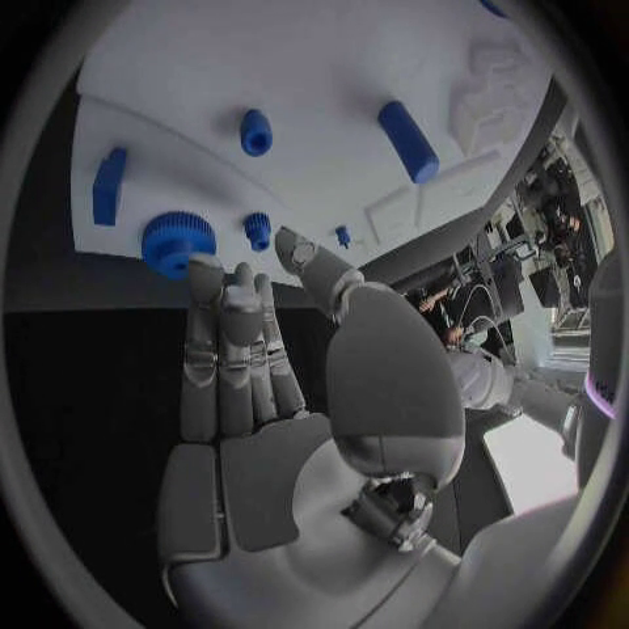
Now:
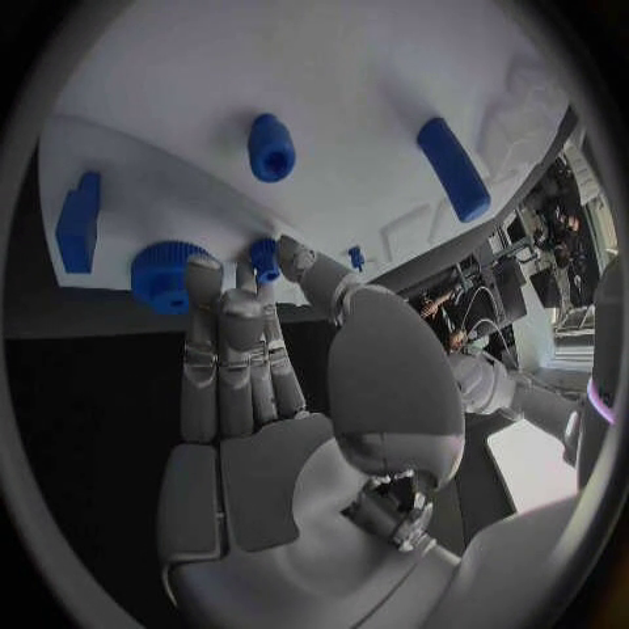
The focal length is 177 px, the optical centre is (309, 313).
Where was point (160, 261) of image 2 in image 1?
[167, 227]
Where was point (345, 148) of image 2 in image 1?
[318, 132]
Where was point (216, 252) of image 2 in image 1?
[216, 224]
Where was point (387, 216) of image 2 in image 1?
[369, 196]
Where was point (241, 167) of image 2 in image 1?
[234, 145]
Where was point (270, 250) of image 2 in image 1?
[261, 223]
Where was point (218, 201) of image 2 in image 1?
[217, 177]
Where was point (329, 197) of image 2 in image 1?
[311, 175]
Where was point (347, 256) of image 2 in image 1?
[335, 235]
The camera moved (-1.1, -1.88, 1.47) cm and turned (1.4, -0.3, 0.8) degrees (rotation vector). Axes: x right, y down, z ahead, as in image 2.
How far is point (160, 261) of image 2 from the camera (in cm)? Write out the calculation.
In image 1: (167, 227)
Lens distortion: too large to triangulate
Estimated depth ~ 7.6 cm
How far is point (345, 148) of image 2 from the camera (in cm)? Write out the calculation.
In image 1: (318, 132)
Lens distortion: too large to triangulate
Estimated depth ~ 6.2 cm
